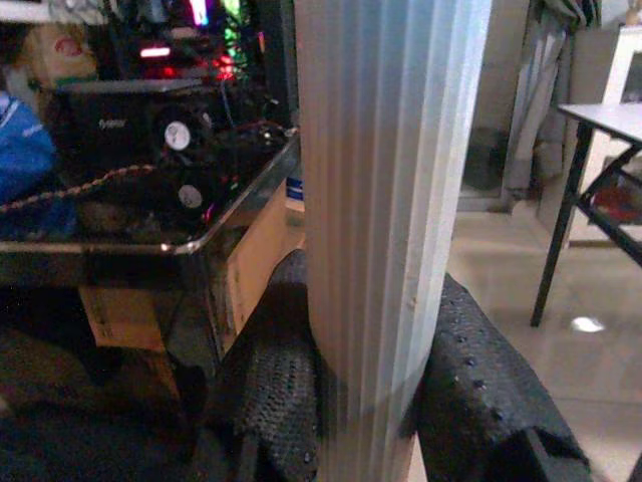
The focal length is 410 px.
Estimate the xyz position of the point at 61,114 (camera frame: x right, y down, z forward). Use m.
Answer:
(-0.633, -0.295, 0.984)

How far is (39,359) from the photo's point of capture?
0.852 meters

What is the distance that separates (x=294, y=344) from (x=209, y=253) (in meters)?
0.492

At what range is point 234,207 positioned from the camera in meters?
0.612

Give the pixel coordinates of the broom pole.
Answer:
(386, 202)

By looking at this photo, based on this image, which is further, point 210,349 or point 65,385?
point 65,385

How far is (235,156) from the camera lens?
2.743 feet

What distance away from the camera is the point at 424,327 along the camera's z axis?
0.197 feet

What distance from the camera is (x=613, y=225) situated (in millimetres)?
909

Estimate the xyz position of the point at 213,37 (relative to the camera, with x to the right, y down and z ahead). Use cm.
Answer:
(-28.4, -51.4, 105.1)

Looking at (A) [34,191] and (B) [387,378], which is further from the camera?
(A) [34,191]

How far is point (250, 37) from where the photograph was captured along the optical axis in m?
1.026

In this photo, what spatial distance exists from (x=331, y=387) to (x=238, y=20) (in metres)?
1.141

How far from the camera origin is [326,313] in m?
0.065

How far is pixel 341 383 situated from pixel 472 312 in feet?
0.095

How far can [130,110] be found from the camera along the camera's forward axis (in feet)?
2.920

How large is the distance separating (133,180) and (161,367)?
38.0 centimetres

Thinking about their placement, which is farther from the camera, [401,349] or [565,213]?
[565,213]
